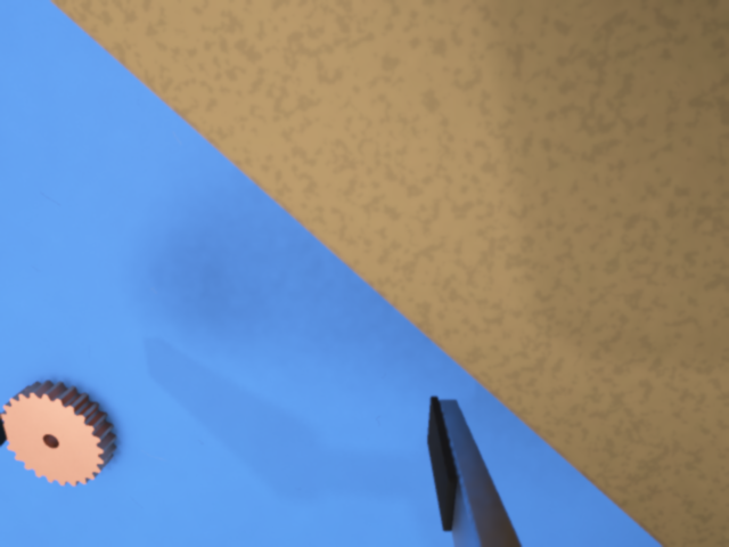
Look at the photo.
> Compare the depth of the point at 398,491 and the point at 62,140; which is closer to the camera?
the point at 62,140
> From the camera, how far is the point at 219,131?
4.5 centimetres
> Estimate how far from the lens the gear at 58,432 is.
18.8 centimetres
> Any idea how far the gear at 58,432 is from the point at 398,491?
11.5 centimetres
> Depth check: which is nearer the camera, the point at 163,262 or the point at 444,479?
the point at 444,479
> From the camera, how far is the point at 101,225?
16.3 centimetres
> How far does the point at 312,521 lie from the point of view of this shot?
19.3 centimetres
